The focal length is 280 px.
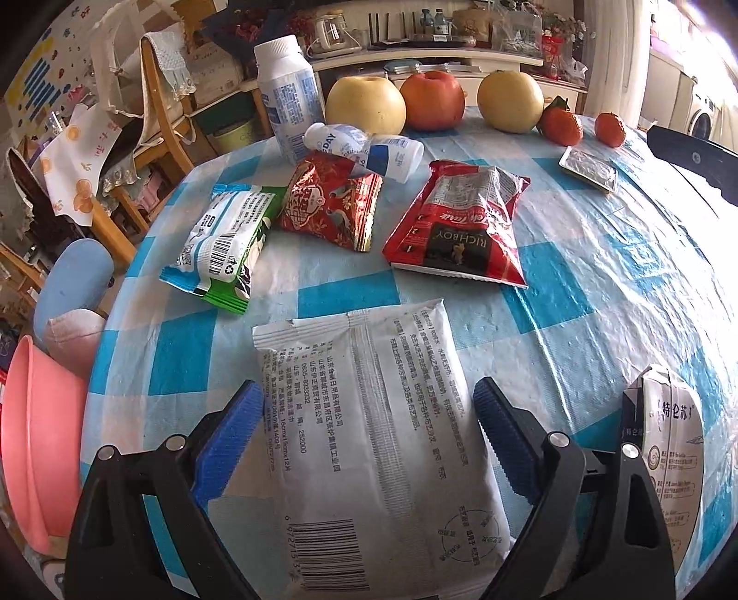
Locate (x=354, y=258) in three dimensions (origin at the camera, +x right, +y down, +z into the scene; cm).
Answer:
(-1.0, -2.9, 17.2)

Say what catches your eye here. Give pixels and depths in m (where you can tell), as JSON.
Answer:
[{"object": "red Richboy bag", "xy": [461, 222], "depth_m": 0.156}, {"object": "pink basin", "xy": [37, 443]}, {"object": "red patterned wrapper", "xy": [330, 208], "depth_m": 0.171}, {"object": "green-and-white wrapper", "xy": [222, 249], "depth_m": 0.157}, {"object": "white printed packet", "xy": [374, 439], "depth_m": 0.093}, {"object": "blue stool", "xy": [74, 282]}]

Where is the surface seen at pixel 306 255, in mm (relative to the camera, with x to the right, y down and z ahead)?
(-42, -32, 179)

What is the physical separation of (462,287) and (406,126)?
0.231 meters

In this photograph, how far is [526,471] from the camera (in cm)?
6.1

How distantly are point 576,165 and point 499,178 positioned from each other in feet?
0.402

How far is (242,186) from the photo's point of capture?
20.8cm

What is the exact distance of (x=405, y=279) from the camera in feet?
0.516

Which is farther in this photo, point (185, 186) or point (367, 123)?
point (185, 186)

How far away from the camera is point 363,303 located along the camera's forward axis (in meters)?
0.152

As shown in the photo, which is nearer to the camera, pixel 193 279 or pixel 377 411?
pixel 377 411

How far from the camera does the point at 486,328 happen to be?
0.134m

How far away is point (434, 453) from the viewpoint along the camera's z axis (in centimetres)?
8.6

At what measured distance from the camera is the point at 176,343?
15.4 cm

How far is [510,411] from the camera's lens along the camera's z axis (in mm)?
82

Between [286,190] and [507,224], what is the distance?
0.165 meters

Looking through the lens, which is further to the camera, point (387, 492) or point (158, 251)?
point (158, 251)

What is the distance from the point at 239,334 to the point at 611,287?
234 millimetres
